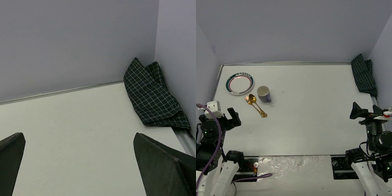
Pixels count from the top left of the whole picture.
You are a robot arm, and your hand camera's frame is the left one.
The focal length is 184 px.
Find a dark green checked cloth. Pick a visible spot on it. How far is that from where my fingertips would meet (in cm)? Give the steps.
Where the fingertips would meet: at (78, 136), depth ≈ 14.9 cm
Dark green checked cloth: at (152, 97), depth ≈ 61.8 cm
Forward = object depth - fingertip depth = 61.8 - 14.9 = 46.9 cm
Right of the fingertips ≈ 25.5 cm
Down from the fingertips ≈ -6.5 cm
Distance = √(forward² + right² + down²) = √(46.9² + 25.5² + (-6.5)²) = 53.8 cm
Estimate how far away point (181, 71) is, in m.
0.566
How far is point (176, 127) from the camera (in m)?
0.554
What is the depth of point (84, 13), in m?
0.623
